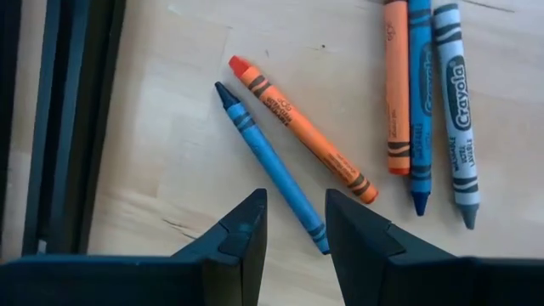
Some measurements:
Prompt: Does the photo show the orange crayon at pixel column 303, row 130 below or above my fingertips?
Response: above

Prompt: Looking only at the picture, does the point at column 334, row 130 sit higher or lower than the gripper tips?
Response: higher

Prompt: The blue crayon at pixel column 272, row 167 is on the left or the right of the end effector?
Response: left

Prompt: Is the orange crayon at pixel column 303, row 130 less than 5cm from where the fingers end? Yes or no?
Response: yes

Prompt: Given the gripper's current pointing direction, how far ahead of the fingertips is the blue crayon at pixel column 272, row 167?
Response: 0.015m

